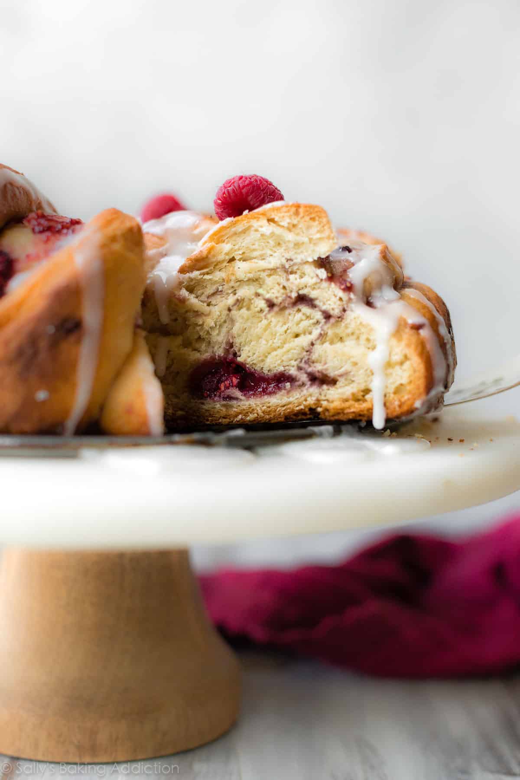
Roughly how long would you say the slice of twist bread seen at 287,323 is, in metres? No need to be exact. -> 0.10 metres.
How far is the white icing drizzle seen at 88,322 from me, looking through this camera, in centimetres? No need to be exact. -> 33 centimetres.
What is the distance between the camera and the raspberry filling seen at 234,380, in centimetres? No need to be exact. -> 38 centimetres.
